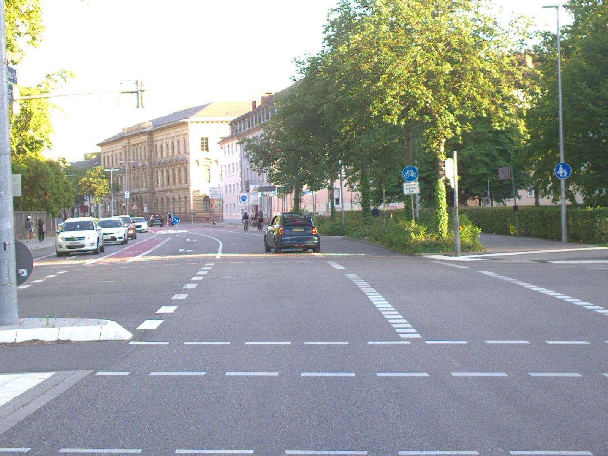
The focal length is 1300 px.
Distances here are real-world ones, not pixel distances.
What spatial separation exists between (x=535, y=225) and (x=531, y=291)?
32255mm

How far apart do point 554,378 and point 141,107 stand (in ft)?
102

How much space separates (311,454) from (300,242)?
39203 mm

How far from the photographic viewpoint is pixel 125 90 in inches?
1636

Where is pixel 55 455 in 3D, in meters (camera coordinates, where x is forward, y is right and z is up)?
(8.06, -1.54, -1.40)

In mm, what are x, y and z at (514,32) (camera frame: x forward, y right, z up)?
(42227, 6819, 6289)

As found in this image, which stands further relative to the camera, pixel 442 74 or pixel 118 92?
pixel 442 74

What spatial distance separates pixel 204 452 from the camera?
8.33 meters

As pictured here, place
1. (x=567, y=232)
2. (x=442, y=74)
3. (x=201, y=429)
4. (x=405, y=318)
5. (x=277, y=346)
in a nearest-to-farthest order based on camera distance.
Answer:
(x=201, y=429), (x=277, y=346), (x=405, y=318), (x=442, y=74), (x=567, y=232)

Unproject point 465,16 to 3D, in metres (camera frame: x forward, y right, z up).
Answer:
(41.42, 5.14, 6.70)

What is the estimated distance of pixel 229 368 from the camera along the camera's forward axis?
1276 cm

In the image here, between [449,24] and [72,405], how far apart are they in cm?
3215

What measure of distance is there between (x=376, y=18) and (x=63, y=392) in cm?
3917

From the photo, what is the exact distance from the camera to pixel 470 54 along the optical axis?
1726 inches

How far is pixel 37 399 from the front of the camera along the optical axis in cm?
1054

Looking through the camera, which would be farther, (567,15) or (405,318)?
(567,15)

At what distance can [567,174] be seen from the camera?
1867 inches

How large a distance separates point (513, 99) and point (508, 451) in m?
36.9

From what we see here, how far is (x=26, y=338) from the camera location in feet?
50.8

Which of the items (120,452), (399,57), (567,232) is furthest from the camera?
(567,232)

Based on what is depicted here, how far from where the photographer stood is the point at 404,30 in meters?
45.1

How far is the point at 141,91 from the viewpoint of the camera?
41.7 metres
